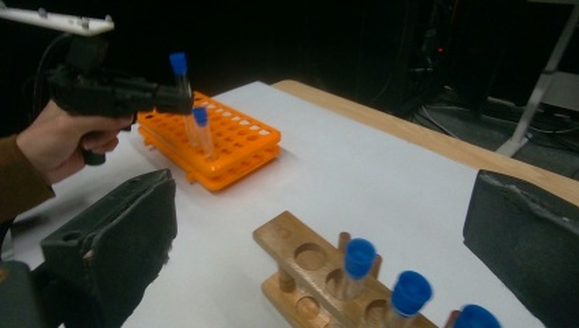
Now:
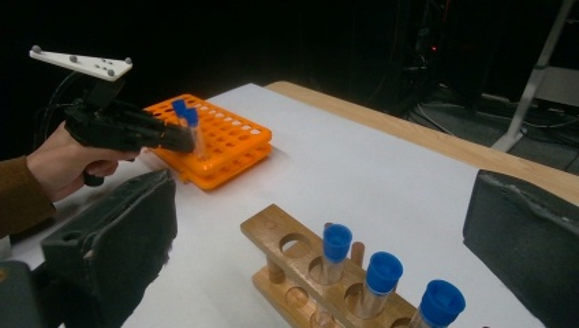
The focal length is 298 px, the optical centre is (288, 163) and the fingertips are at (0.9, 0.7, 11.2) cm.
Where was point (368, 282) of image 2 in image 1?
[393, 301]
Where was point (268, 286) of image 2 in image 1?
[278, 294]
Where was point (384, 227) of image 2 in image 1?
[396, 235]
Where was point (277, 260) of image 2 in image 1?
[290, 270]
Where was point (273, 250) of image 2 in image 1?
[288, 261]
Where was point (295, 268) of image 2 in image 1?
[312, 281]
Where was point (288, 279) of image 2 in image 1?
[299, 288]
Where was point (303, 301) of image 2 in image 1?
[315, 312]
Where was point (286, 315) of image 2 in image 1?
[296, 325]
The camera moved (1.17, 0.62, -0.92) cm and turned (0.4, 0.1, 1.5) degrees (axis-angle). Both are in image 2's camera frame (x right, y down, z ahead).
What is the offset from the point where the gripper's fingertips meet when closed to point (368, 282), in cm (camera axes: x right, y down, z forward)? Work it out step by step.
Match in image 1: (393, 301)
Lens distortion: small
With the camera's turn undone = (393, 301) rotated by (-0.4, -0.1, -1.5) degrees = (396, 301)
Shift in x = 396 - 368 = 28 px
Pixels from centre = 396 - 288 = 108 px
Depth = (focal length × move right - pixels from centre × move ahead) / shift = (298 × 1.17 - 108 × (-0.92)) / 28 = (348.66 - (-99.36)) / 28 = 448.02 / 28 = 16.0 cm
Right of the camera = (x - centre x) × depth / focal length = (368 - 288) × 16.0 / 298 = 4.3 cm
Down from the camera = (y - centre y) × depth / focal length = (282 - 163) × 16.0 / 298 = 6.4 cm
Offset = (right, down, depth) - fingertips = (4.3, 6.4, 16.0) - (0.9, 0.7, 11.2) = (3.4, 5.7, 4.8) cm
Between the fingers? no
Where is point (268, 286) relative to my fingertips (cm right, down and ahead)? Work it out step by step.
Match in image 1: (278, 294)
Lens distortion: small
With the camera's turn undone = (278, 294) rotated by (-0.4, -0.1, -1.5) degrees = (281, 297)
Shift in x = 281 - 268 = 13 px
Pixels from centre = 281 - 288 = -7 px
Depth = (focal length × move right - pixels from centre × move ahead) / shift = (298 × 1.17 - (-7) × (-0.92)) / 13 = (348.66 - 6.44) / 13 = 342.22 / 13 = 26.3 cm
Right of the camera = (x - centre x) × depth / focal length = (268 - 288) × 26.3 / 298 = -1.8 cm
Down from the camera = (y - centre y) × depth / focal length = (286 - 163) × 26.3 / 298 = 10.9 cm
Offset = (right, down, depth) - fingertips = (-1.8, 10.9, 26.3) - (0.9, 0.7, 11.2) = (-2.7, 10.2, 15.1) cm
Between the fingers? no
